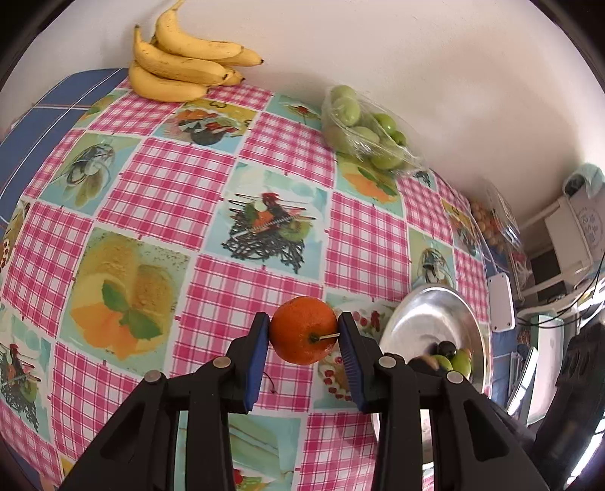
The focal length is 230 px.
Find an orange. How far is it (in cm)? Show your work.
Location: (303, 319)
Endpoints: (272, 346), (334, 315)
Span in the image = √((334 − 272)² + (346 − 315)²) = 69 px
Physical span ≈ 3.5 cm
Distance from the camera = focal length × physical span / span in the image = 230 × 3.5 / 69 = 11.7 cm
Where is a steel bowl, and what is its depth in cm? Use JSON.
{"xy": [433, 314], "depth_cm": 27.2}
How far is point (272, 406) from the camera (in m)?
0.17
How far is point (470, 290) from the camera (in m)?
0.34
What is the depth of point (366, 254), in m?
0.27
